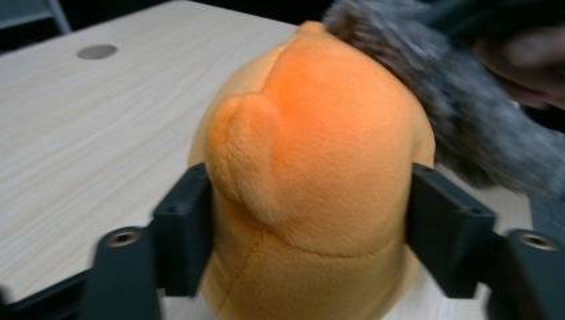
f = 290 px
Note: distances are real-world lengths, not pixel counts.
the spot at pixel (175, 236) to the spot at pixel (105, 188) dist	19.2 centimeters
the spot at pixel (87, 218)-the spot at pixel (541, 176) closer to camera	the spot at pixel (541, 176)
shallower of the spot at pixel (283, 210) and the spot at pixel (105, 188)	the spot at pixel (283, 210)
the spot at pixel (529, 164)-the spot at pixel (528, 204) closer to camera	the spot at pixel (529, 164)
